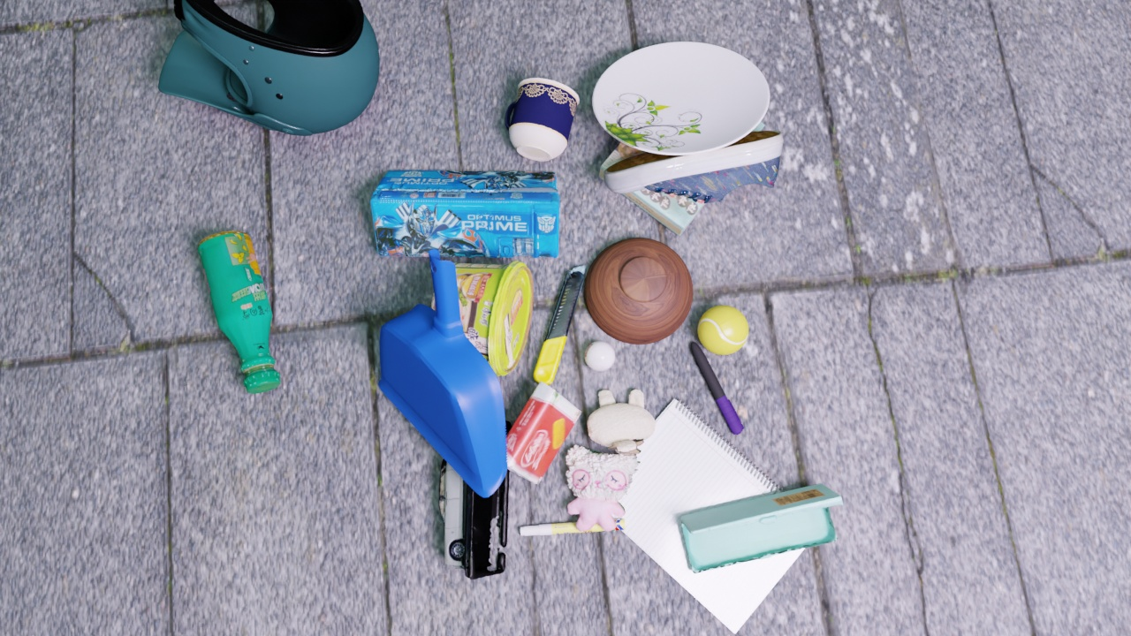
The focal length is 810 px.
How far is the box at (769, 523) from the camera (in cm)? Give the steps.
Edges: (681, 538), (841, 502)
True span: about 19.9 cm
Span in the image = sqrt((841 - 681)^2 + (538 - 502)^2) = 164 px
Depth = focal length * true span / span in the image = 810 * 19.9 / 164 = 98.3 cm
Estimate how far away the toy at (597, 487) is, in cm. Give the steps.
Edges: (581, 445), (581, 531)
True span: about 10.7 cm
Span in the image = 531 - 445 = 86 px
Depth = focal length * true span / span in the image = 810 * 10.7 / 86 = 100.8 cm
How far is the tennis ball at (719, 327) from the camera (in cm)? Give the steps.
Edges: (696, 330), (749, 330)
True span: about 6.8 cm
Span in the image = 749 - 696 = 53 px
Depth = focal length * true span / span in the image = 810 * 6.8 / 53 = 103.9 cm
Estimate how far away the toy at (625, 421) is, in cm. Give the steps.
Edges: (586, 421), (655, 421)
True span: about 8.8 cm
Span in the image = 655 - 586 = 69 px
Depth = focal length * true span / span in the image = 810 * 8.8 / 69 = 103.3 cm
